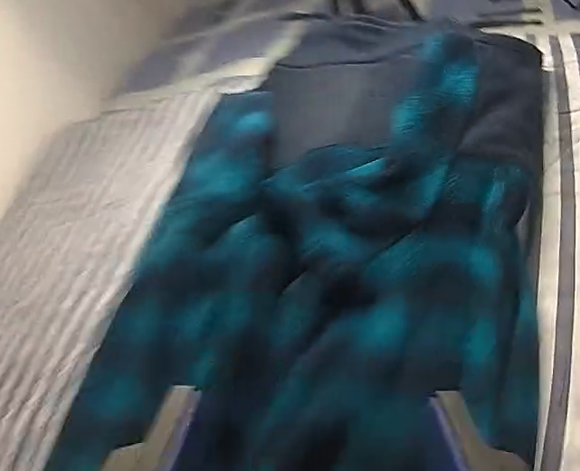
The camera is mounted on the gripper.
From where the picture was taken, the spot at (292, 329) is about 31.9 centimeters away.
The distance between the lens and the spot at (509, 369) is 27.8 centimeters.
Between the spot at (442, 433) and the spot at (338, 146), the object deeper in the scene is the spot at (338, 146).
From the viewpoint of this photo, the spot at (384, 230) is 34.4 centimeters away.
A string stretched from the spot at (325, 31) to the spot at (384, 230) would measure 29.4 centimeters.
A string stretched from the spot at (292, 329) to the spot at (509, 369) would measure 12.5 centimeters.
